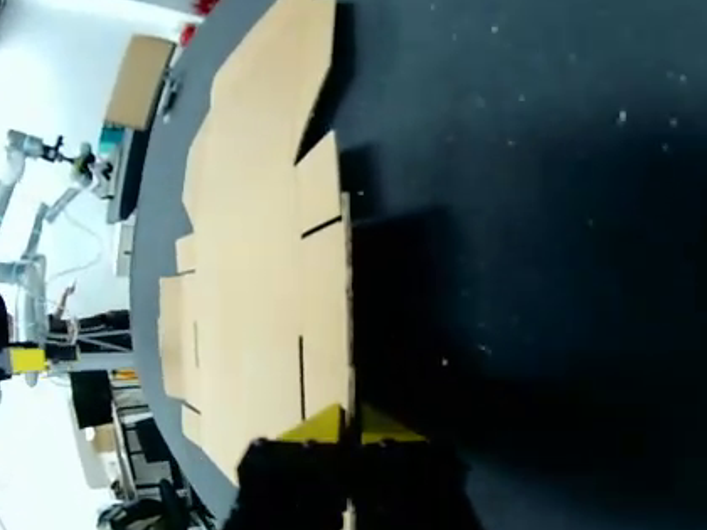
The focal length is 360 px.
What's the range from the camera to the cardboard at x=265, y=243 in inches? Answer in a sentence.
=> Seen from the camera, the cardboard at x=265, y=243 lies at a depth of 7.6 in.
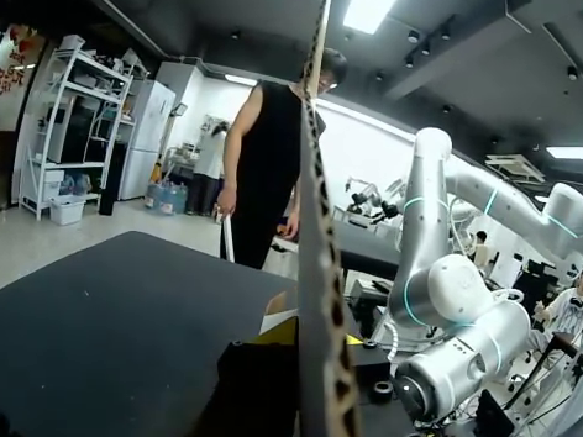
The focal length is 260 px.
What's the range from the camera to pixel x=432, y=236 in inches? Answer in a sentence.
=> Seen from the camera, pixel x=432, y=236 lies at a depth of 14.5 in.
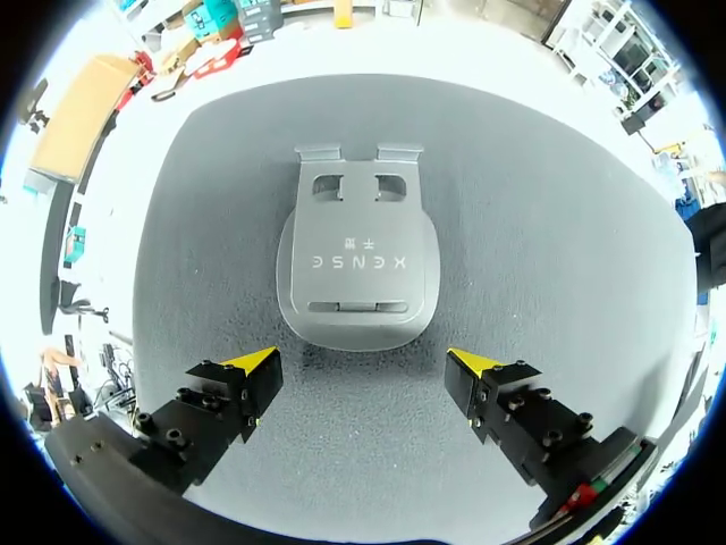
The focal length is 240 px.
What's the range from the camera to the grey metal phone stand at x=357, y=265 in inches? Answer in a sentence.
=> Seen from the camera, the grey metal phone stand at x=357, y=265 lies at a depth of 4.0 in.
